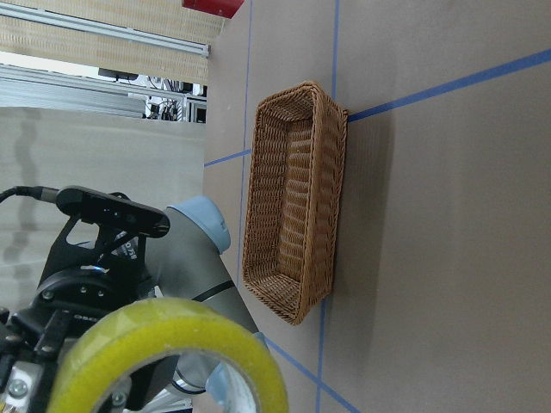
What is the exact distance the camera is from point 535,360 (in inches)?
12.60

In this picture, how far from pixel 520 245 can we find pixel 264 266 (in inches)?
18.37

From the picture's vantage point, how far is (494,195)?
1.183 ft

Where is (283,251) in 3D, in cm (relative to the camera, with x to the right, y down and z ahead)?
(1.4, 8.4, 71.6)

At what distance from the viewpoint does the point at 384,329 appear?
48.7 cm

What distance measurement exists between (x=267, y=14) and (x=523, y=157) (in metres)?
0.709

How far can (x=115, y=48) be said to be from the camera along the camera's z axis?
1.648 meters

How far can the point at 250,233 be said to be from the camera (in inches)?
28.54

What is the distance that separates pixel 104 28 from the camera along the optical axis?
1170 mm

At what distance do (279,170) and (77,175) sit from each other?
1.253 meters

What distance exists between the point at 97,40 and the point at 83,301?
161.8 cm

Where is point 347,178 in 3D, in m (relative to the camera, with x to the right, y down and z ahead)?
(0.104, -0.038, 0.573)

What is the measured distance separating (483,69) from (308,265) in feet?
0.990

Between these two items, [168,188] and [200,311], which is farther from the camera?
[168,188]

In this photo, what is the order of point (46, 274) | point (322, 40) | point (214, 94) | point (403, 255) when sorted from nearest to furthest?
point (46, 274) < point (403, 255) < point (322, 40) < point (214, 94)

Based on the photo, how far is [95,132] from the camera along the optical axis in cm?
170.0

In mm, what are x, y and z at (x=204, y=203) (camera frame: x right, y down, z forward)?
(-87, -2, 485)

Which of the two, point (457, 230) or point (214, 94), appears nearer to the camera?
point (457, 230)

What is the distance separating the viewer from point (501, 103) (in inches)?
14.12

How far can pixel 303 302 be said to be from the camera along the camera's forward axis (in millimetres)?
537

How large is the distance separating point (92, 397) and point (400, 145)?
1.332 feet

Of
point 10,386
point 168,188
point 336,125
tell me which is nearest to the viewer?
point 10,386

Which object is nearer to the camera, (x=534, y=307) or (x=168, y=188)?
(x=534, y=307)
